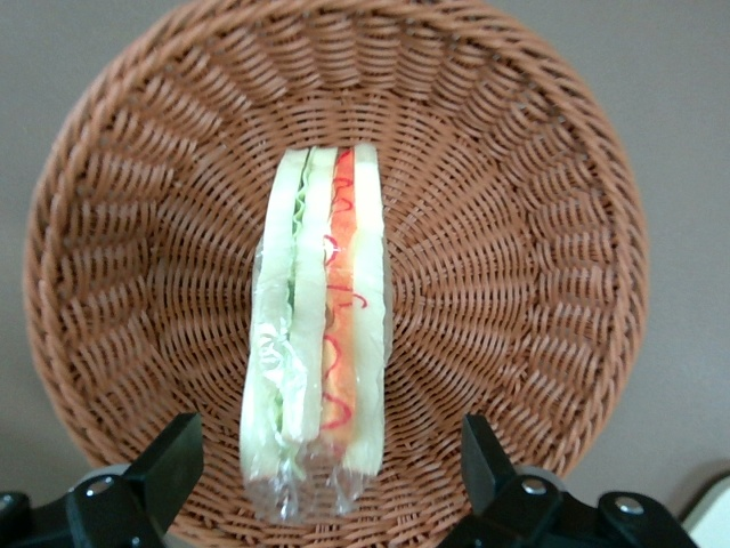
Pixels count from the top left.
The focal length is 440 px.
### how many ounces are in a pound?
there are 16 ounces in a pound.

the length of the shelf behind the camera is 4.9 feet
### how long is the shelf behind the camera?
the shelf is 4.9 feet long.

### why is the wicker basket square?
it's actually round

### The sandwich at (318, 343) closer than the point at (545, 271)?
Yes

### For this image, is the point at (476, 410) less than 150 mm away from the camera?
No

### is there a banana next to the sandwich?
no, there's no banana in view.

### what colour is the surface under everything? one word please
grey

